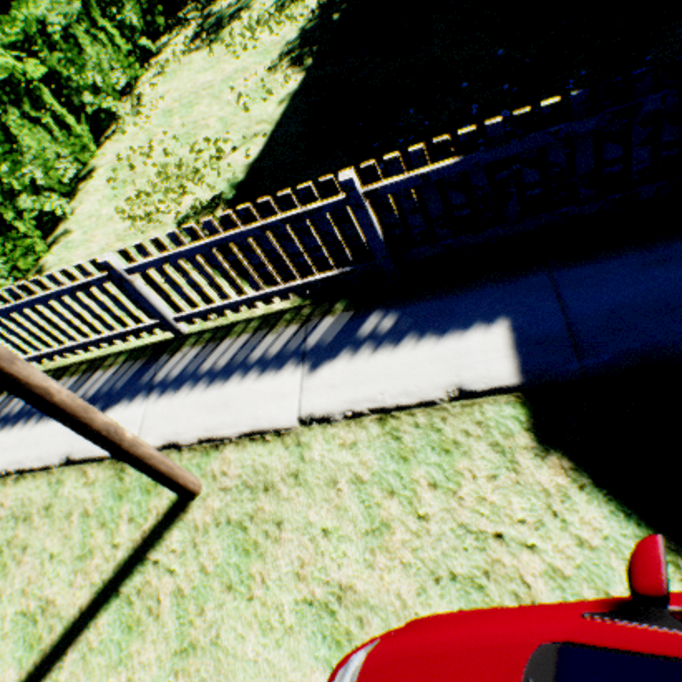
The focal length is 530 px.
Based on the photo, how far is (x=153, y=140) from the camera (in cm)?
960

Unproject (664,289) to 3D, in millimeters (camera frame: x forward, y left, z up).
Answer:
(3965, -2344, 377)

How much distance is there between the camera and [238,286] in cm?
535

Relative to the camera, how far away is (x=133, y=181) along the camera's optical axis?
8836 mm

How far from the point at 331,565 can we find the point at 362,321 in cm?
212

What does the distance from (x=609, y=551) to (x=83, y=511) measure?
429 cm

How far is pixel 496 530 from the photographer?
3.44 meters

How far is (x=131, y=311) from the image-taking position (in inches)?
225

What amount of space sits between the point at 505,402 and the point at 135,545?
322 cm

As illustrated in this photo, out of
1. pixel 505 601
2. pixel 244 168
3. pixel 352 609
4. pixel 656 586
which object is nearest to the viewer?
pixel 656 586

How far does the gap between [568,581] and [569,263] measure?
2.45m

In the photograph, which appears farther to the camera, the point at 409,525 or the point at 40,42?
the point at 40,42

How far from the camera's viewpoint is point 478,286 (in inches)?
182

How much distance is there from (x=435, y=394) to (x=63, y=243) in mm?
7204

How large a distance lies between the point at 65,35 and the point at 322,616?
1118 centimetres

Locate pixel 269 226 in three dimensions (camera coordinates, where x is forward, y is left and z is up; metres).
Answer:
(4.66, 0.64, 1.02)

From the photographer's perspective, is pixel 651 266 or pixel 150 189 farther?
pixel 150 189

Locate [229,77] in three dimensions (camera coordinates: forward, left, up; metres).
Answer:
(9.93, 2.13, 5.04)

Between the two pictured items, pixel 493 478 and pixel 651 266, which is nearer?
pixel 493 478

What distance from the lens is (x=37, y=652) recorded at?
4182mm

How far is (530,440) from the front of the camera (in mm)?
3690

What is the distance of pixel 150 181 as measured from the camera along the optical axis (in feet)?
28.1

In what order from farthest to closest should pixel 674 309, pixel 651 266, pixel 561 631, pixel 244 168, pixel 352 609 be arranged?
pixel 244 168, pixel 651 266, pixel 674 309, pixel 352 609, pixel 561 631
